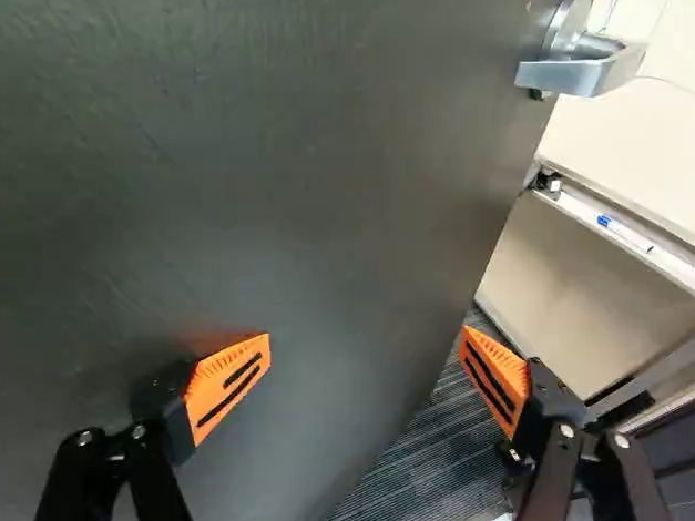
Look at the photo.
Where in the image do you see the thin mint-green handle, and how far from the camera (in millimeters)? not visible
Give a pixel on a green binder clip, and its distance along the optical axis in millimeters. not in this picture
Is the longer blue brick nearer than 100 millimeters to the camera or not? not in the image
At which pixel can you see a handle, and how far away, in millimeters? (584, 65), 188 millimeters
